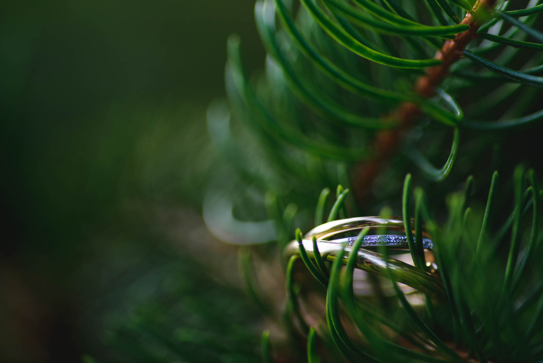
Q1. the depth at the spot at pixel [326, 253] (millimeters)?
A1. 61 millimeters

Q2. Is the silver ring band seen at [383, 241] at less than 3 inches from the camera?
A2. yes

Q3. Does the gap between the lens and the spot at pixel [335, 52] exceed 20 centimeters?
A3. no

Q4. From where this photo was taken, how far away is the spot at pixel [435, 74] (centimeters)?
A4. 7.6 centimeters

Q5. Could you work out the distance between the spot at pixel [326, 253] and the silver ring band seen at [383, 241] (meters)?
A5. 0.009 meters

